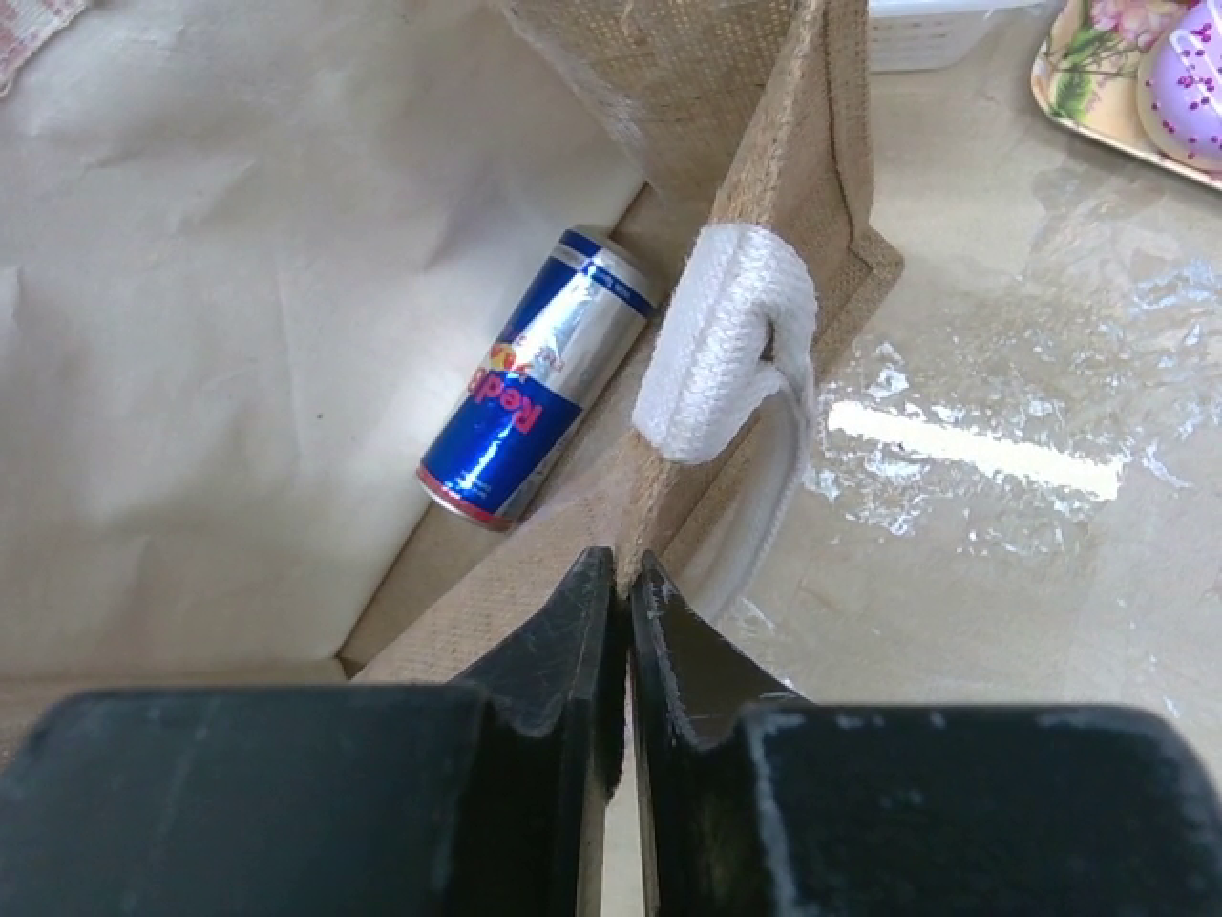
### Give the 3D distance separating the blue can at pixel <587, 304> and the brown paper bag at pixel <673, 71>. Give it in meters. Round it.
Looks like 0.17 m.

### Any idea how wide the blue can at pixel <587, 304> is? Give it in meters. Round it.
Looks like 0.05 m.

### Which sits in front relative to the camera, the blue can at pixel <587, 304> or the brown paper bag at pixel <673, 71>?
Pretty sure it's the brown paper bag.

